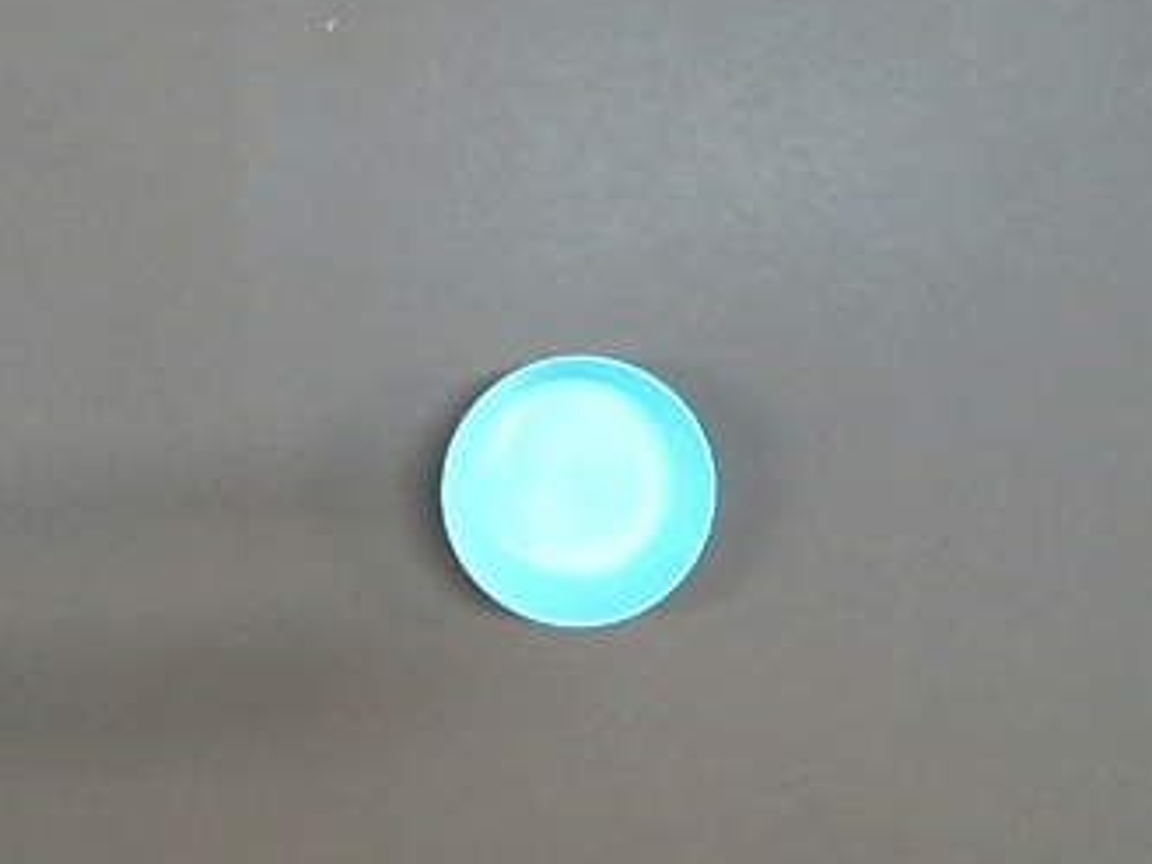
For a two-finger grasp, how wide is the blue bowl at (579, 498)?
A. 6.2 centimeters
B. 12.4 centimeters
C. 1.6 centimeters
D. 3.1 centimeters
B. 12.4 centimeters
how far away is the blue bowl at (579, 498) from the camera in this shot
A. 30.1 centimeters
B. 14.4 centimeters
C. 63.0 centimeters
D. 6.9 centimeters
C. 63.0 centimeters
